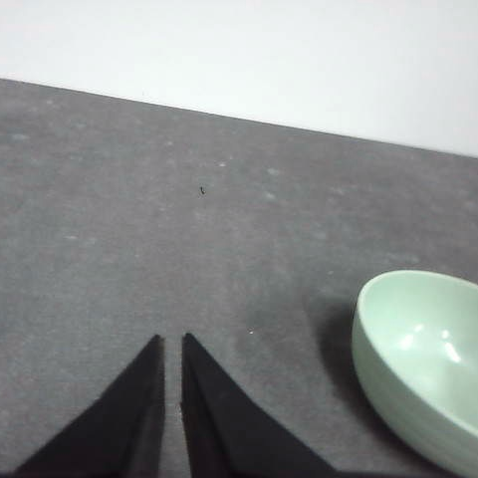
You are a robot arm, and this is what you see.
to point at the green bowl at pixel [424, 362] how must the gripper move in left right and up down
Tell me briefly.
=> Correction is 16.3 centimetres to the right and 10.9 centimetres down.
Tell me how much farther the gripper must advance to line up with the green bowl at pixel [424, 362]. Tell me briefly.
=> Still 14.6 centimetres.
